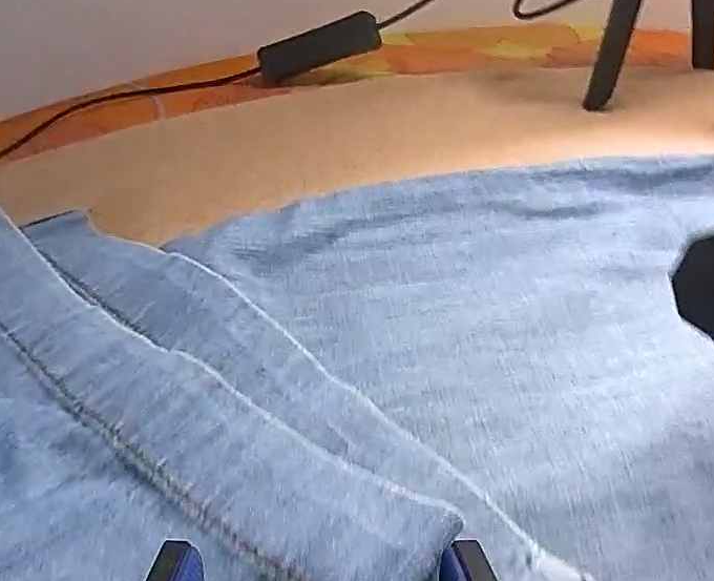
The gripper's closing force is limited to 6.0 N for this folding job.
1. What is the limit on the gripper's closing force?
6.0 N
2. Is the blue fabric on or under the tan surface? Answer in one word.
On
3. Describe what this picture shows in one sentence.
Light blue denim fabric with stitched seams lies on a tan surface, with a black cable and a dark box-shaped part behind it and two gripper tips at the bottom edge.
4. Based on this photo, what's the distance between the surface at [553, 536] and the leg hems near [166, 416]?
9.9cm
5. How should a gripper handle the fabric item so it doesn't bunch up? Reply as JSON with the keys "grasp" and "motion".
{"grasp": "pinch a free edge or corner lightly", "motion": "lift slowly and lay it down flat"}
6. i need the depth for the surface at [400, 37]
39.4cm
